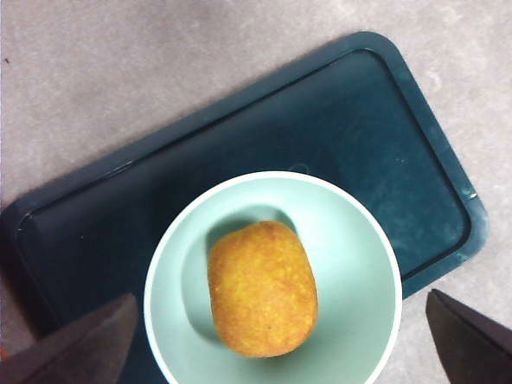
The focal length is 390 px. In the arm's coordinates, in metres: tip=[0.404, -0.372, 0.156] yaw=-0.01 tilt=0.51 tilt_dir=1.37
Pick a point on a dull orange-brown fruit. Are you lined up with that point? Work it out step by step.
Dull orange-brown fruit: pixel (261, 290)
Spot straight below the gripper: (270, 288)
Gap right in the image ≈ -0.004 m
Gap up in the image ≈ 0.000 m
Image right, in the arm's axes = (cos(yaw), sin(yaw)) = (cos(-0.01), sin(-0.01)) = (1.000, -0.010)
Image up, in the arm's axes = (-sin(yaw), cos(yaw)) = (0.010, 1.000)
Move = gap right × image right + gap up × image up = -0.004 × (1.000, -0.010) + 0.000 × (0.010, 1.000) = (-0.004, 0.000) m
New position = tip + move = (0.404, -0.372) + (-0.004, 0.000) = (0.400, -0.372) m
Length of the move = √((-0.004)² + 0.000²) = 0.004 m
Lined up (within 0.02 m)? 0.004 < 0.02, so yes
